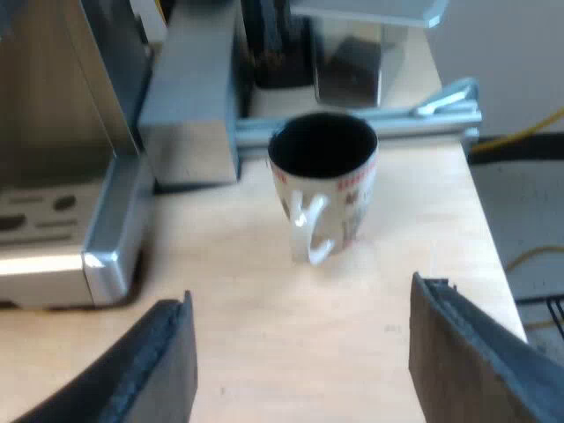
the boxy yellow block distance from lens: not visible
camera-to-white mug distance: 14.7 inches
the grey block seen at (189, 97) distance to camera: 19.6 inches
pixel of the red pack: no red pack visible
